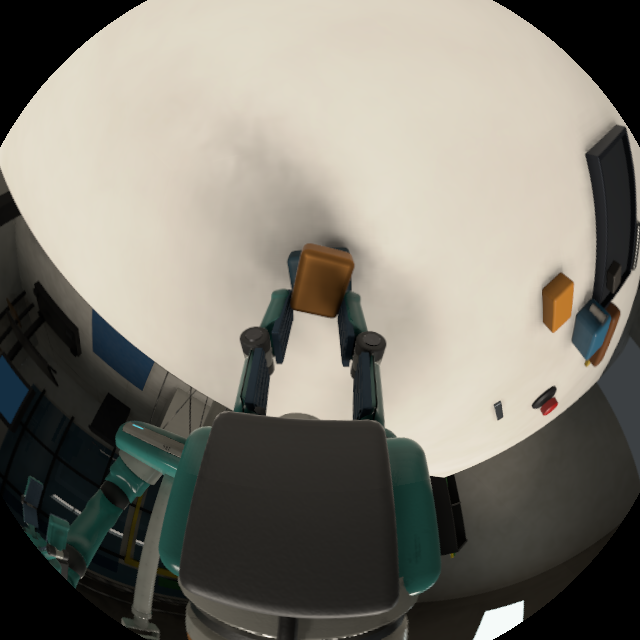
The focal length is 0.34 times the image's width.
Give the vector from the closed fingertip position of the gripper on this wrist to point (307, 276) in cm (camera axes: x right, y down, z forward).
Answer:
(-0.4, -2.2, -2.0)

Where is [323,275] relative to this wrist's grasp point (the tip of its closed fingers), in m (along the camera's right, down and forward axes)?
(0.005, -0.023, -0.021)

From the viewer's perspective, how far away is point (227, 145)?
109 mm

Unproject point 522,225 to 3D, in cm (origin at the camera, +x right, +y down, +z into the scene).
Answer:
(19.0, -8.9, 12.9)

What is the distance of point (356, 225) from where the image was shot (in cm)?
14.8

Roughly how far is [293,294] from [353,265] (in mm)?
38

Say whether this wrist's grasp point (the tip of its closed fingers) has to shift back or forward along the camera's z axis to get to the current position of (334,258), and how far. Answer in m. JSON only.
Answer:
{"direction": "back", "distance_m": 0.025}

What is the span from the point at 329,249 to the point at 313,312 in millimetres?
38

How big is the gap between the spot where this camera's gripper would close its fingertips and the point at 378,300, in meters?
0.075

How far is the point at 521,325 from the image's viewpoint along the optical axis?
0.656 ft

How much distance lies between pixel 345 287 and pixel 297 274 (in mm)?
27

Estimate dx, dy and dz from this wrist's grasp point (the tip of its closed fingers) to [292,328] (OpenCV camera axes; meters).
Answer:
(-0.023, 0.009, 0.070)

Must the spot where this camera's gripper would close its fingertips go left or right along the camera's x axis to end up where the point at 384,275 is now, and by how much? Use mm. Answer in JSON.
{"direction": "right", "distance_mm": 56}

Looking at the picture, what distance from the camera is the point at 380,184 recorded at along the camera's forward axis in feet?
0.421

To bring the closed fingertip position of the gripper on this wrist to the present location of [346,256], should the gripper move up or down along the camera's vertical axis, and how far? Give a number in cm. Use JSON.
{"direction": "up", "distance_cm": 3.3}

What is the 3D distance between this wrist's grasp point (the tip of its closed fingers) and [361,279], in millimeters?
62

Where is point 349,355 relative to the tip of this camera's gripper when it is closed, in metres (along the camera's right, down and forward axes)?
(0.019, 0.020, -0.022)

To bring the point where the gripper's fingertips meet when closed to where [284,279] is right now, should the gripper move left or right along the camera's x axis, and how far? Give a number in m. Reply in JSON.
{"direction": "left", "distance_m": 0.026}

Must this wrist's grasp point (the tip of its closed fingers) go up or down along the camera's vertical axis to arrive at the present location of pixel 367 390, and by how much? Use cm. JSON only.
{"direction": "down", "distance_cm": 2.8}

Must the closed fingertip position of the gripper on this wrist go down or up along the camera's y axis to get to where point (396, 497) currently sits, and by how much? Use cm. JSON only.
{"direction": "down", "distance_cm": 4.3}
